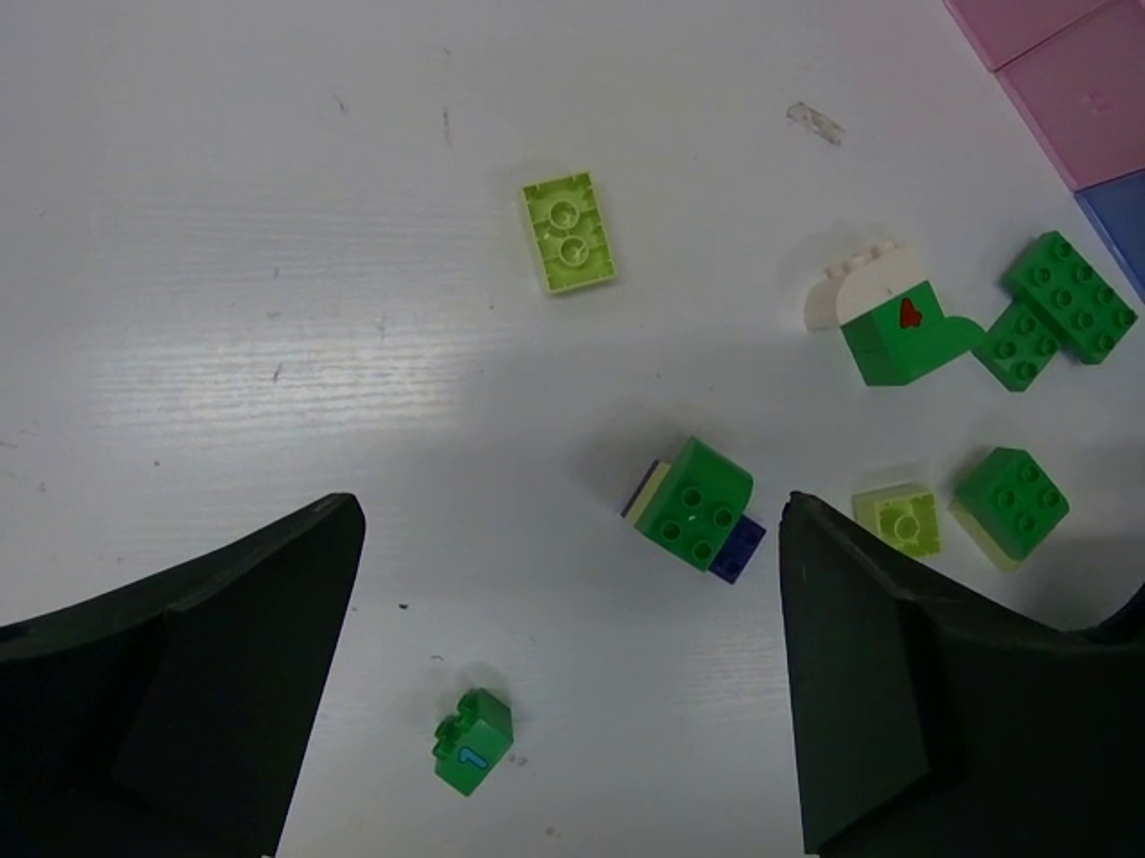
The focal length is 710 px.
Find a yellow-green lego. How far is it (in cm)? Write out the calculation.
Pixel: (566, 222)
Edge pixels: (555, 179), (583, 286)
Apparent span = √((583 - 555)² + (286 - 179)²) = 111 px
True span ≈ 4.7 cm
Distance = focal length × true span / apparent span = 710 × 4.7 / 111 = 30.1 cm
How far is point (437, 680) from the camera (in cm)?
32.8
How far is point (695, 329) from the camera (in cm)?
33.4
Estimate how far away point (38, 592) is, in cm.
30.2
